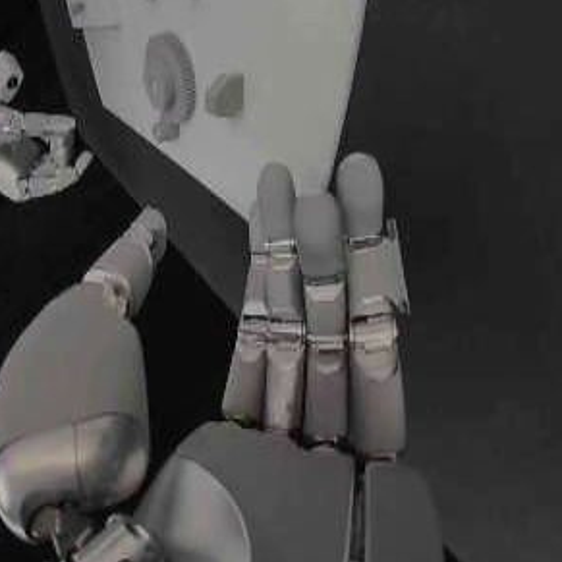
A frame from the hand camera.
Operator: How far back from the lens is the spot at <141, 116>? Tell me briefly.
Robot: 0.250 metres from the camera.
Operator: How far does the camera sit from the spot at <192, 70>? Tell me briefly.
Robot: Somewhere near 0.157 metres.
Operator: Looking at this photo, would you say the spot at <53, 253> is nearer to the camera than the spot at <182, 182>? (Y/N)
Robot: N
